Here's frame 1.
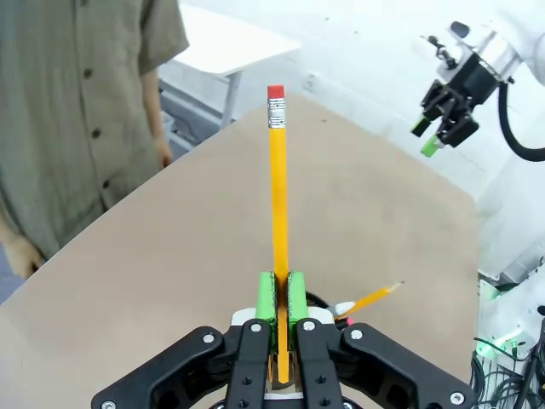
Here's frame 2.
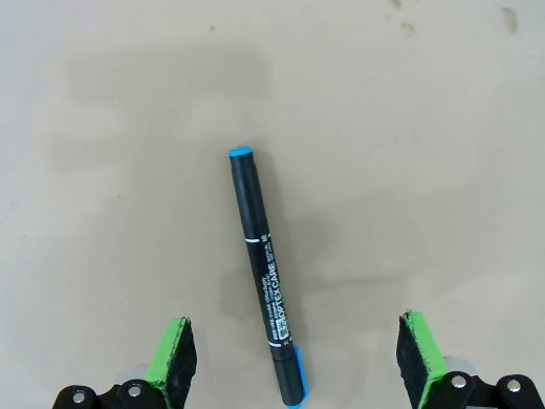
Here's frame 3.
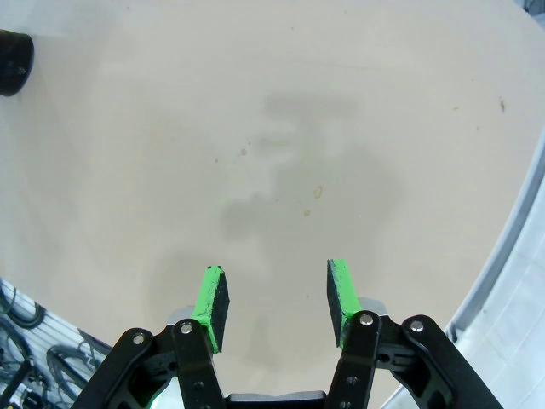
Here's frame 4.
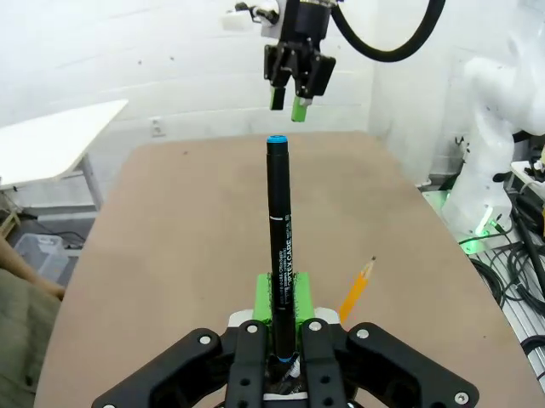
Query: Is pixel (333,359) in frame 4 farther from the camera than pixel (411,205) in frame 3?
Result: No.
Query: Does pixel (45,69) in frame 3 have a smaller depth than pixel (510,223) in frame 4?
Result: Yes.
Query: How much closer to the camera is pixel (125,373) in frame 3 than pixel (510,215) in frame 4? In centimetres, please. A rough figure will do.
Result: 55
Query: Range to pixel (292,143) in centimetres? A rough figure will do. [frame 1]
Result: 61
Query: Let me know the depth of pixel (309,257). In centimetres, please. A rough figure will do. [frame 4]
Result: 41
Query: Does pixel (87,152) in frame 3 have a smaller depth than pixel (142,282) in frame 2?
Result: No.
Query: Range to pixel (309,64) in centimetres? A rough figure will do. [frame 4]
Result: 37
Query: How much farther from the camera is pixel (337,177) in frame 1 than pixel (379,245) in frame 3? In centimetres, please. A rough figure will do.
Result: 27
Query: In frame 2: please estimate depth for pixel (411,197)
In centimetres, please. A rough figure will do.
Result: 15
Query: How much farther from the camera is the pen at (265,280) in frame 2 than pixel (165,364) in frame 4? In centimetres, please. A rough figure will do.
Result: 7
